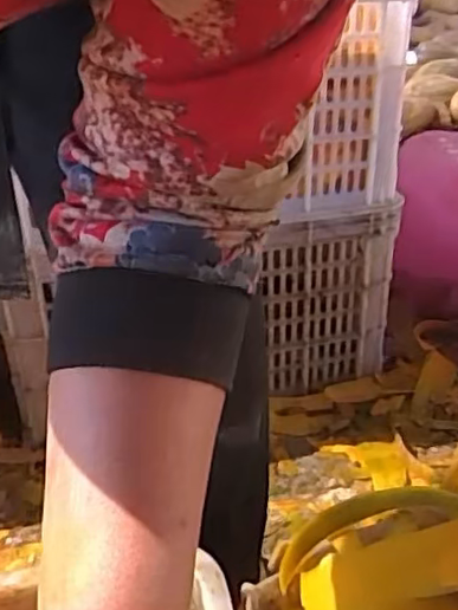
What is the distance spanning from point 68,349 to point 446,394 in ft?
2.579

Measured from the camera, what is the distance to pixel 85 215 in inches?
11.89

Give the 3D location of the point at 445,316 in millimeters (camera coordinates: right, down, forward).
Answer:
(327, 17, 1063)

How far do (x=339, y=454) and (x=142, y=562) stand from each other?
2.252 ft

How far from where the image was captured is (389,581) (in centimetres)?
40.0

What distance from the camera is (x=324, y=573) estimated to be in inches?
16.09

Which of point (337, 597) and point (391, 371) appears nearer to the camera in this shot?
point (337, 597)

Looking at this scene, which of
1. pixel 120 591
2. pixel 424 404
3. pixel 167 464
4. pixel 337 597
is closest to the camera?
pixel 120 591

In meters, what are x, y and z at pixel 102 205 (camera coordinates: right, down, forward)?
(-0.051, -0.041, 0.298)

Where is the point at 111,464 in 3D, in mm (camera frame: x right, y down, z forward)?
(-40, 56, 257)

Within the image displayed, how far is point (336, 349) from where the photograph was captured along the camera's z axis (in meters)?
0.956

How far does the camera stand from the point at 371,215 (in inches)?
34.53

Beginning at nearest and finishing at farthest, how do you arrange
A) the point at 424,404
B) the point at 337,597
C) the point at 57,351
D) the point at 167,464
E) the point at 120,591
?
1. the point at 120,591
2. the point at 167,464
3. the point at 57,351
4. the point at 337,597
5. the point at 424,404

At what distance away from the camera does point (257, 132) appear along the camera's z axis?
0.262 metres

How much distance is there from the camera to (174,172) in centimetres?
27.5

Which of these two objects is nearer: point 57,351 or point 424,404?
point 57,351

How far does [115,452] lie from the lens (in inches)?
10.20

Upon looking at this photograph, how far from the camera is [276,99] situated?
0.252 m

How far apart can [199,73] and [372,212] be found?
0.662 metres

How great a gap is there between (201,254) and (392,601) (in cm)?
23.1

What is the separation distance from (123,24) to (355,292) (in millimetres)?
710

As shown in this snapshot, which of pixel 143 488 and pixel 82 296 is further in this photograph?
pixel 82 296

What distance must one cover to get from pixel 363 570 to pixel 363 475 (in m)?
0.464
